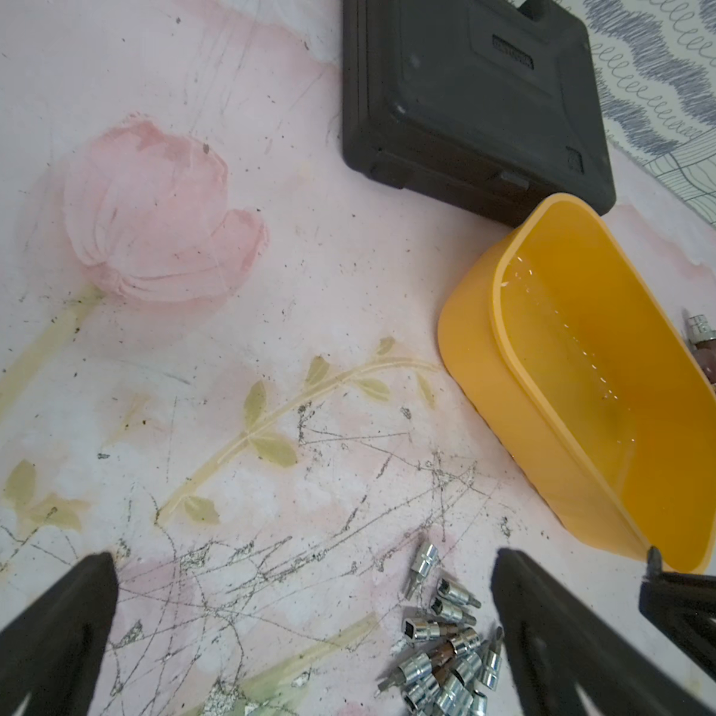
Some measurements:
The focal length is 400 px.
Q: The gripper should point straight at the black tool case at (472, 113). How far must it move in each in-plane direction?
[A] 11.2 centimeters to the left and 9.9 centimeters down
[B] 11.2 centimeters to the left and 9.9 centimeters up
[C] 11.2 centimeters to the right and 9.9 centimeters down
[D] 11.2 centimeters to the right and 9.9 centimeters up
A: [D]
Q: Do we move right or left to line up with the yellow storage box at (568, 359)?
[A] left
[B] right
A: [B]
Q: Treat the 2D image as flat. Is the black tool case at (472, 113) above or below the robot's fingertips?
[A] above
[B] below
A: [A]
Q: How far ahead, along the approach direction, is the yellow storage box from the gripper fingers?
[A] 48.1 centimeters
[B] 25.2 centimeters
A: [B]
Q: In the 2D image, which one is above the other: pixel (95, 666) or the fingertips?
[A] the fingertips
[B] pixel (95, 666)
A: [A]
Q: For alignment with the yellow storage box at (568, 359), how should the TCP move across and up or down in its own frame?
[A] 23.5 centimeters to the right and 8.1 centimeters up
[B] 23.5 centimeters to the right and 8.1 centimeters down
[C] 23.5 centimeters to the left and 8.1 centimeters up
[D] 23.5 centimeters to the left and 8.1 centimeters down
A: [B]
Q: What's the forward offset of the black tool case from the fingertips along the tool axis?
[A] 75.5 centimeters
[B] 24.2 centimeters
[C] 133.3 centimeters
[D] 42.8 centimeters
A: [B]
